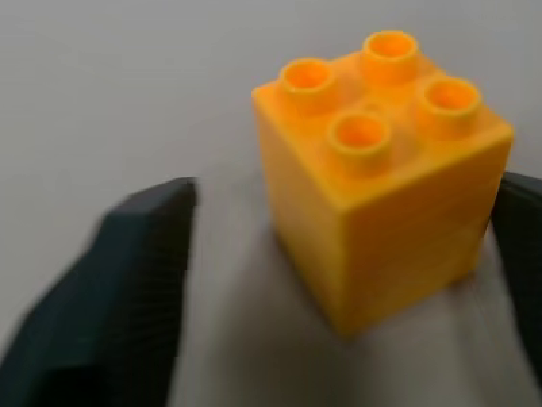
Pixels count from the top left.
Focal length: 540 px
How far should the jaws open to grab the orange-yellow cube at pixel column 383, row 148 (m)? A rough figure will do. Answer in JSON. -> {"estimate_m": 0.04}
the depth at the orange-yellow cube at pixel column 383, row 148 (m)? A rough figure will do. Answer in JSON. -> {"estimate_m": 0.07}
